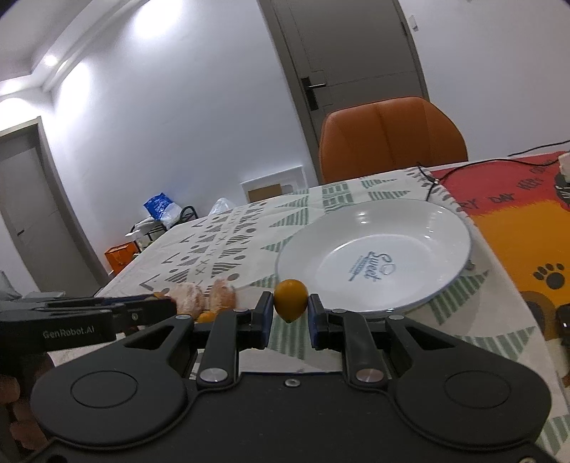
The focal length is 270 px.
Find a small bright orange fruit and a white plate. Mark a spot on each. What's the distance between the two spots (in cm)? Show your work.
Small bright orange fruit: at (289, 295), depth ~ 13.9 cm
White plate: at (369, 258), depth ~ 30.4 cm
Gap in the image plane ~ 9.2 cm
Depth gap = 30.4 - 13.9 = 16.5 cm
Distance = sqrt(gap in the image plane**2 + depth gap**2) = sqrt(9.2**2 + 16.5**2) = 18.9 cm
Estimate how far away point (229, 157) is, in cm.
185.5
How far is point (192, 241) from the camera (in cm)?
55.4
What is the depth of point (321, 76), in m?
1.51
